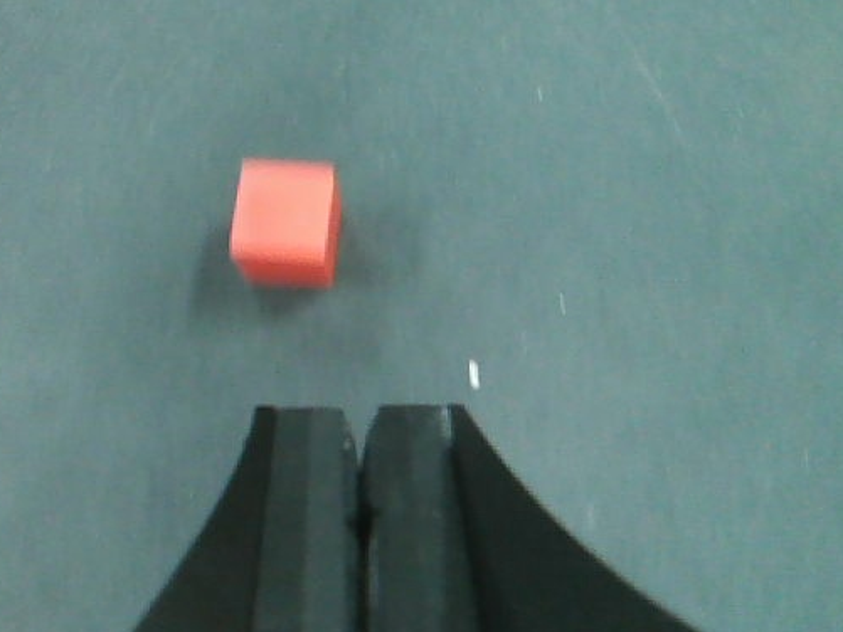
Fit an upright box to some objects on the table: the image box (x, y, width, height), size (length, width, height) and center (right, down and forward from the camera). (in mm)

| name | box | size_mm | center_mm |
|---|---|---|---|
| red cube | [231, 158, 111, 129] | [42, 38, 33] | [-50, -34, 316] |

